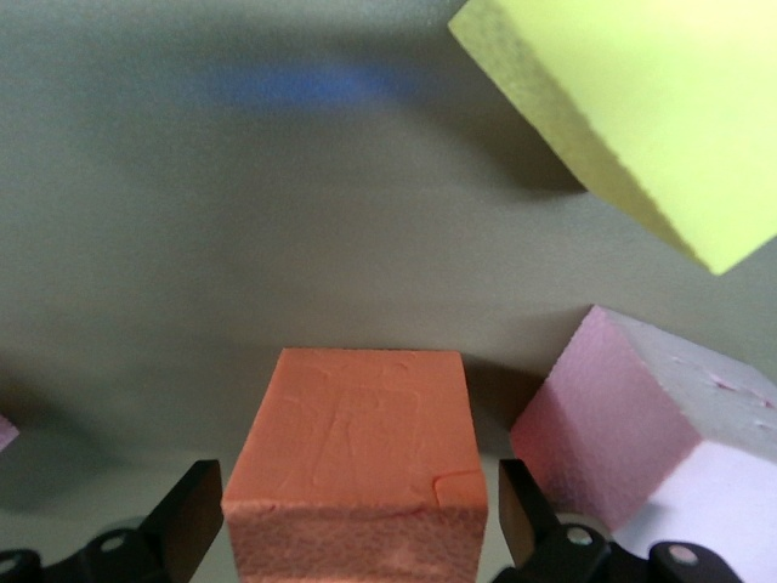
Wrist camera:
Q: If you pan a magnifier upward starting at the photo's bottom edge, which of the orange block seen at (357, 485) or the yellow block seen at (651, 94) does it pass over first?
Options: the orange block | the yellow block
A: the orange block
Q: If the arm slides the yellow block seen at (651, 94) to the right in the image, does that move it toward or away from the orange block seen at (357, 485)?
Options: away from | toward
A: away from
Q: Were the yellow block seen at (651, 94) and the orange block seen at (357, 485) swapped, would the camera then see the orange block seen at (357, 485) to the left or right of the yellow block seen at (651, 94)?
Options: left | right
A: right
